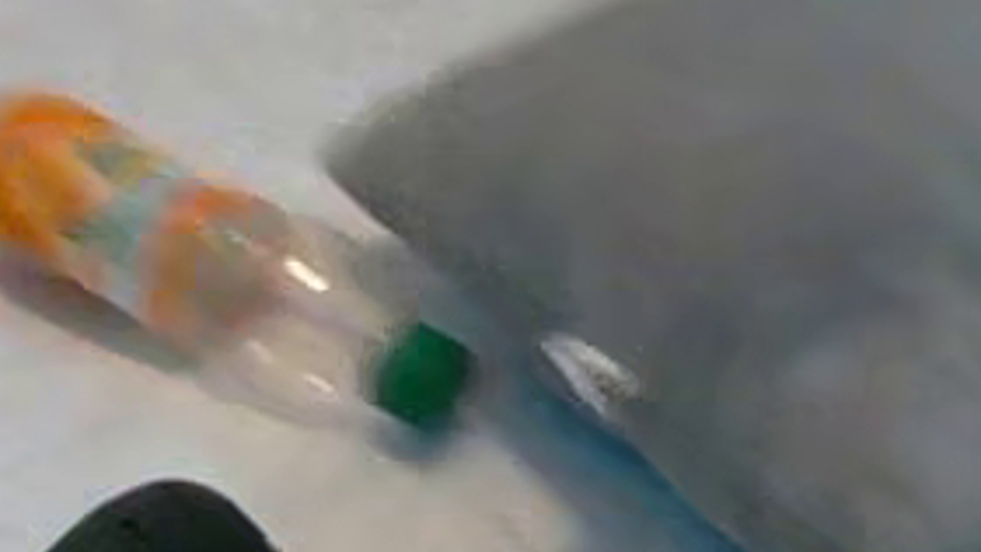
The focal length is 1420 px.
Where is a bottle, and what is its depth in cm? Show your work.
Location: (249, 284)
Edges: (175, 344), (249, 194)
Apparent size = √((249 − 175)² + (344 − 194)²) = 167 px
Actual size ≈ 5.1 cm
Depth = focal length × actual size ÷ apparent size = 1420 × 5.1 ÷ 167 = 43.4 cm
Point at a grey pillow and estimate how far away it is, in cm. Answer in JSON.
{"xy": [947, 228], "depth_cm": 30.8}
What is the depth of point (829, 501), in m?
0.284
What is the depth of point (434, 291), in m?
0.453
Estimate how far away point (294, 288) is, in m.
0.438
